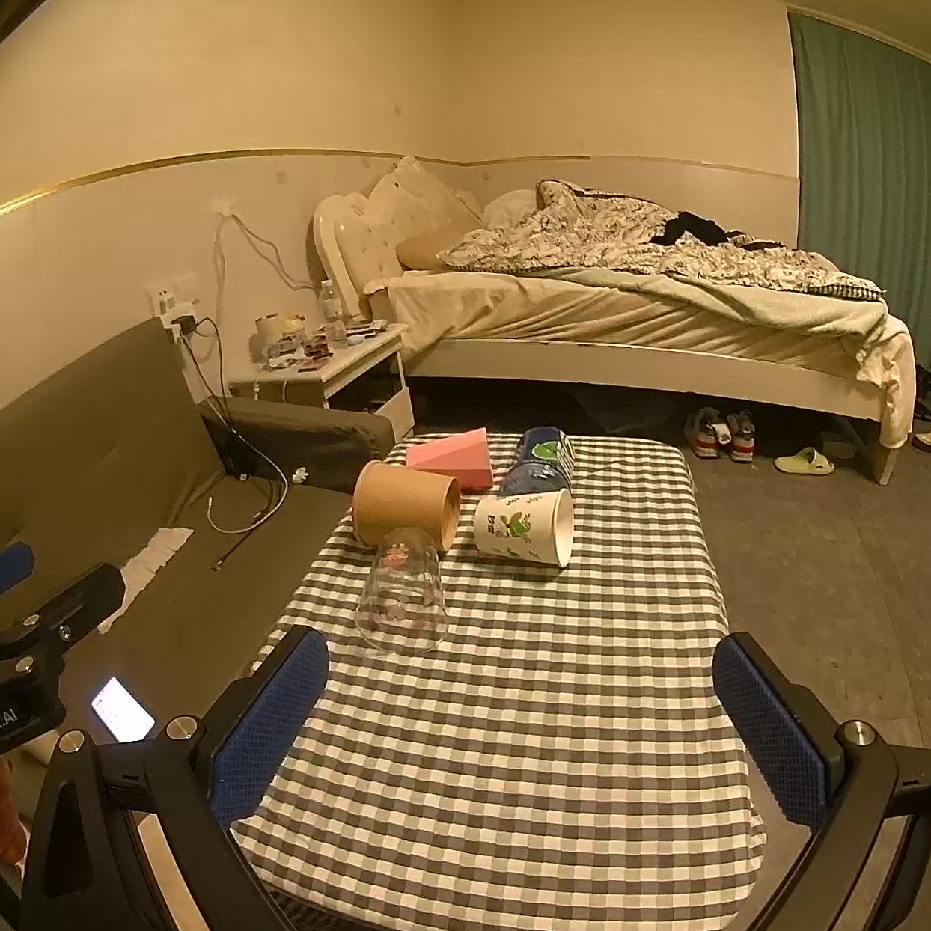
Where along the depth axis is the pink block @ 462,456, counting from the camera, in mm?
506 mm
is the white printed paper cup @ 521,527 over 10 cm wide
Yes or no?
no
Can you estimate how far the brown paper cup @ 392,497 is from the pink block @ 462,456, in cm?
11.8 cm
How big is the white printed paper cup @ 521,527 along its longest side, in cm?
9.1 cm
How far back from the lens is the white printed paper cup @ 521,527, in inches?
15.8 in
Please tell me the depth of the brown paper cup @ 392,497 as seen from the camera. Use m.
0.410 m
